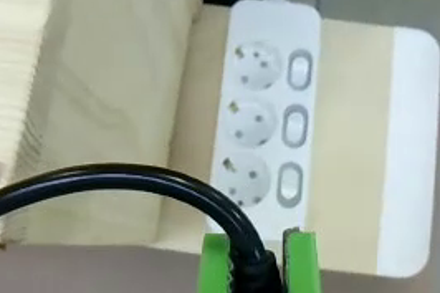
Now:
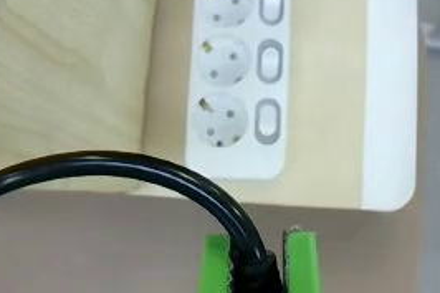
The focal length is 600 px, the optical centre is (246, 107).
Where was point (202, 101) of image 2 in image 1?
[226, 161]
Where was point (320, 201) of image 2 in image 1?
[335, 264]
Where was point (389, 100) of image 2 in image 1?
[408, 169]
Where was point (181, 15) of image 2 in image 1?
[209, 75]
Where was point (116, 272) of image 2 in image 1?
out of view
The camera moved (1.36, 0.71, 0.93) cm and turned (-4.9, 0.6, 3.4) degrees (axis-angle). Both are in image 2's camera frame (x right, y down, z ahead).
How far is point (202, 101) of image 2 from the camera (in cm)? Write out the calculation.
Match in image 1: (226, 161)
Lens distortion: small
Without the rotation = (226, 161) rotated by (4.9, -0.6, -3.4) degrees = (222, 111)
Shift in x = 222 - 202 = 20 px
Pixels from centre = 222 - 246 = -24 px
Depth = (focal length × move right - pixels from centre × move ahead) / shift = (600 × 1.36 - (-24) × 0.93) / 20 = (816 - (-22.32)) / 20 = 838.32 / 20 = 41.9 cm
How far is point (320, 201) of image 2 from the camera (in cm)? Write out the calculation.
Match in image 1: (335, 264)
Lens distortion: too large to triangulate
Depth by eye ≈ 43.7 cm
